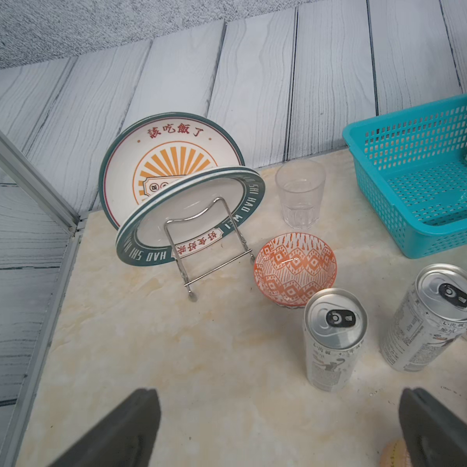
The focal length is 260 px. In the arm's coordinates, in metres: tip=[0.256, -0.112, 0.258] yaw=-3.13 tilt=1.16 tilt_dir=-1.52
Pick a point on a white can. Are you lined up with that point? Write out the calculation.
White can: pixel (442, 305)
Spot straight below the gripper: (291, 450)
Gap right in the picture ≈ 0.135 m
Gap up in the picture ≈ 0.082 m
Picture right, in the arm's axes = (cos(yaw), sin(yaw)) = (cos(-3.13), sin(-3.13)) = (-1.000, -0.012)
Picture up, in the arm's axes = (-sin(yaw), cos(yaw)) = (0.012, -1.000)
Move = gap right × picture right + gap up × picture up = 0.135 × (-1.000, -0.012) + 0.082 × (0.012, -1.000) = (-0.134, -0.084) m
Target = tip + move = (0.256, -0.112) + (-0.134, -0.084) = (0.122, -0.196) m
Distance to move = √((-0.134)² + (-0.084)²) = 0.158 m
Lined up (within 0.02 m)? 0.158 ≥ 0.02, so no
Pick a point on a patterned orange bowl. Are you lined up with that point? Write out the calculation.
Patterned orange bowl: pixel (294, 263)
Spot straight below the gripper: (291, 450)
Gap right in the picture ≈ 0.019 m
Gap up in the picture ≈ 0.218 m
Picture right, in the arm's axes = (cos(yaw), sin(yaw)) = (cos(-3.13), sin(-3.13)) = (-1.000, -0.012)
Picture up, in the arm's axes = (-sin(yaw), cos(yaw)) = (0.012, -1.000)
Move = gap right × picture right + gap up × picture up = 0.019 × (-1.000, -0.012) + 0.218 × (0.012, -1.000) = (-0.016, -0.218) m
Target = tip + move = (0.256, -0.112) + (-0.016, -0.218) = (0.240, -0.330) m
Distance to move = √((-0.016)² + (-0.218)²) = 0.219 m
Lined up (within 0.02 m)? 0.219 ≥ 0.02, so no
